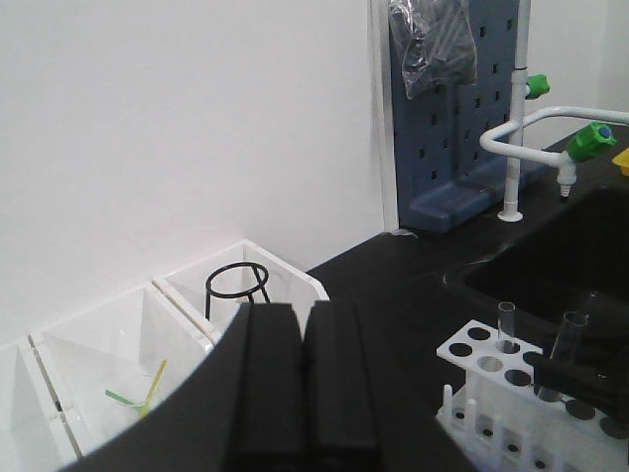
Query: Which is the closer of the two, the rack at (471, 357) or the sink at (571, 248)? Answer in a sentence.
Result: Checking the rack at (471, 357) against the sink at (571, 248), the one with less depth is the rack.
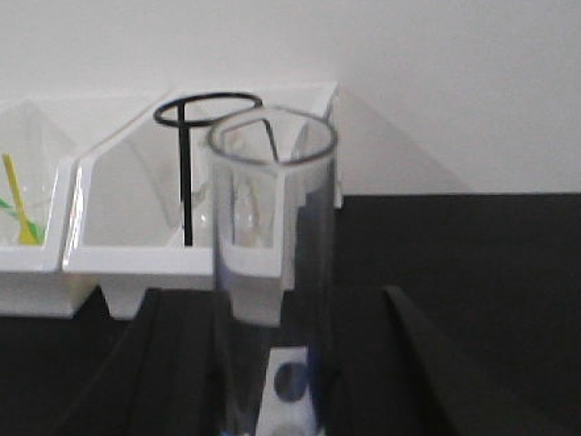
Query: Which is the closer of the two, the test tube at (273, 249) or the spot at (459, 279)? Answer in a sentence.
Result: Checking the test tube at (273, 249) against the spot at (459, 279), the one with less depth is the test tube at (273, 249).
